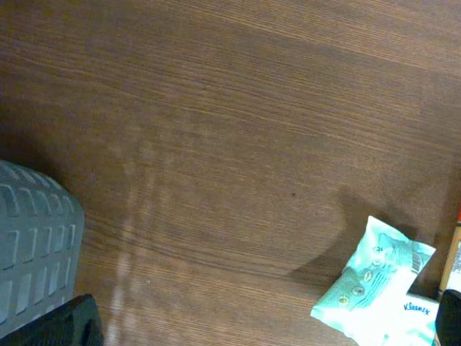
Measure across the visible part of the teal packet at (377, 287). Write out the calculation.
Actual size ≈ 11.7 cm
Edge pixels: (348, 336), (408, 238)
Size in the image = √((408 − 348)² + (336 − 238)²) = 115 px
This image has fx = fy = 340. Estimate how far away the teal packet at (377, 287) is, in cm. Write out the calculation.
Distance from the camera = focal length × actual size ÷ size in the image = 340 × 11.7 ÷ 115 = 34.6 cm
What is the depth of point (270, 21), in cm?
39.0
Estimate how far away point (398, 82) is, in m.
0.394
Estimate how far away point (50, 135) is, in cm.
36.8
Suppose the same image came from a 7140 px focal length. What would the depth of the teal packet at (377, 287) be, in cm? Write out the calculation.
Distance from the camera = focal length × actual size ÷ size in the image = 7140 × 11.7 ÷ 115 = 726.4 cm
